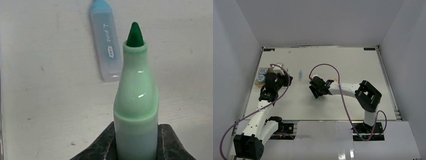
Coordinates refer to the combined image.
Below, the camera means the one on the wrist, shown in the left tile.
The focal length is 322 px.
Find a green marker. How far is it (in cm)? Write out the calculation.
Location: (135, 109)
Edge pixels: (115, 138), (157, 139)
Apparent size = √((157 − 115)² + (139 − 138)²) = 42 px
Actual size ≈ 1.4 cm
Depth = focal length × actual size ÷ apparent size = 322 × 1.4 ÷ 42 = 10.7 cm
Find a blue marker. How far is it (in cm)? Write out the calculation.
Location: (104, 36)
Edge pixels: (93, 38), (117, 33)
Apparent size = √((117 − 93)² + (38 − 33)²) = 25 px
Actual size ≈ 2.5 cm
Depth = focal length × actual size ÷ apparent size = 322 × 2.5 ÷ 25 = 32.2 cm
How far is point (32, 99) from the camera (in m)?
0.308
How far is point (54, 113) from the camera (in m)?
0.311
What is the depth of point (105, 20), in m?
0.343
